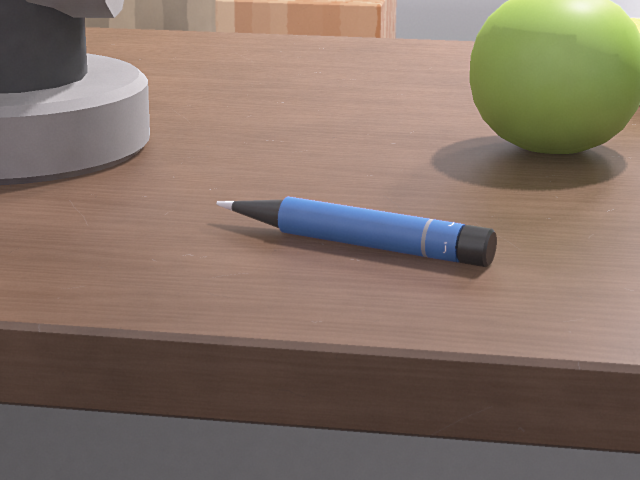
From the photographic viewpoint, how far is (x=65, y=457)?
184.6 cm

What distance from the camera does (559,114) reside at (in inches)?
21.72

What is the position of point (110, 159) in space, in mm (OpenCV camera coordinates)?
(-95, -37, 553)

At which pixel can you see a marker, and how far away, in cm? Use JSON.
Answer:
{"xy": [374, 229], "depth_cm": 45.1}

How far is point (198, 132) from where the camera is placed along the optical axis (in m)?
0.621

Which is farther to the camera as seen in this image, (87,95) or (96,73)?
(96,73)

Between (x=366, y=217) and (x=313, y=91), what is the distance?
0.274 m

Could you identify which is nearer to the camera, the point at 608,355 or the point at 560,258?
the point at 608,355

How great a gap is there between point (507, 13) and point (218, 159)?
0.496 ft

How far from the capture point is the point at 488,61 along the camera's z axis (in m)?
0.564

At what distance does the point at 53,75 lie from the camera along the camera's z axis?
0.553 metres

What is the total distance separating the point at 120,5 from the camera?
22.70 inches

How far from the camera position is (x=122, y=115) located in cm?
55.5

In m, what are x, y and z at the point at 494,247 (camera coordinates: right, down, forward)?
(0.064, 0.003, 0.443)

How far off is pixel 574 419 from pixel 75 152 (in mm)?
265

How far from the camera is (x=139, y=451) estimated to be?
6.121 feet

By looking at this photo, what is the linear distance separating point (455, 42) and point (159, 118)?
0.983ft

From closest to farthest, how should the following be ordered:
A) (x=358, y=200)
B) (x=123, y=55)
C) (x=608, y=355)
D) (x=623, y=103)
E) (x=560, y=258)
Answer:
1. (x=608, y=355)
2. (x=560, y=258)
3. (x=358, y=200)
4. (x=623, y=103)
5. (x=123, y=55)
